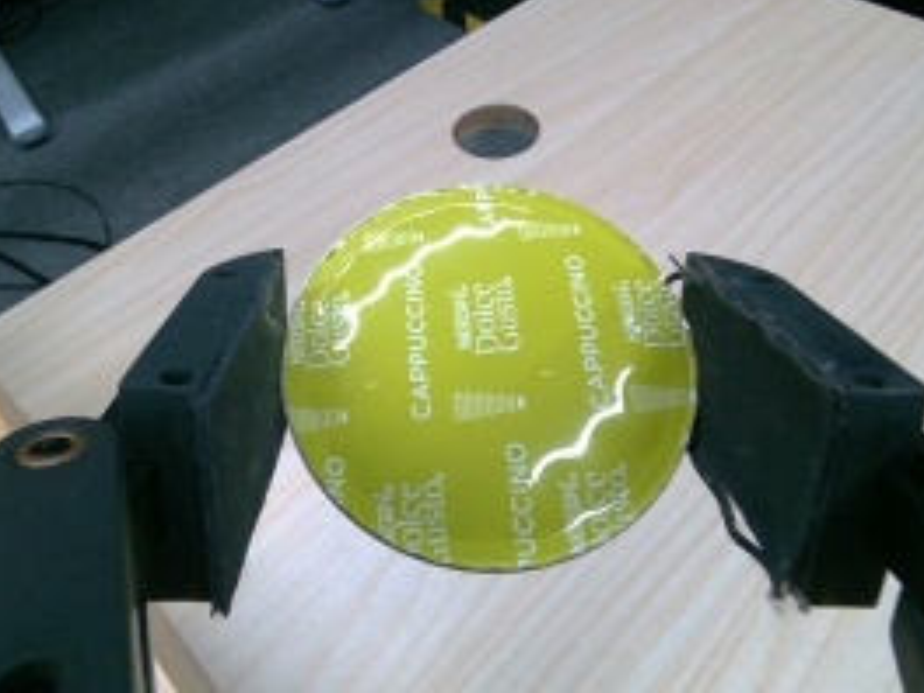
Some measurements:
How wide is the green-lidded cappuccino capsule from the gripper's point of view? Answer: 4.5 cm
The green-lidded cappuccino capsule is how far from the camera? Answer: 8.1 cm
